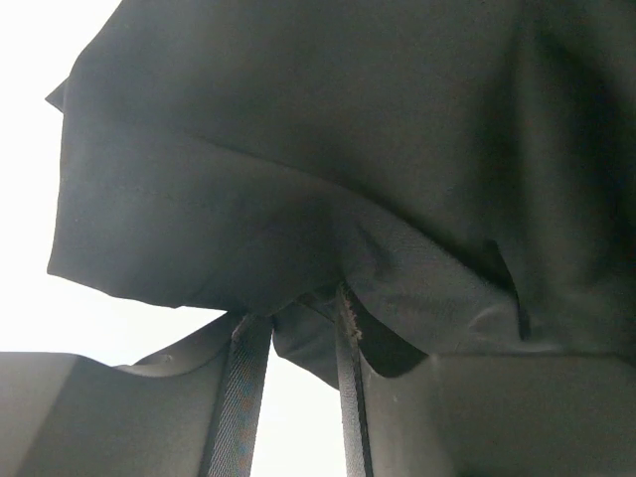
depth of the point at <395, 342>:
8.9 centimetres
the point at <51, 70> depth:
10.7 centimetres
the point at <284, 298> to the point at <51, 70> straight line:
9.4 centimetres
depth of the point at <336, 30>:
10.6 centimetres
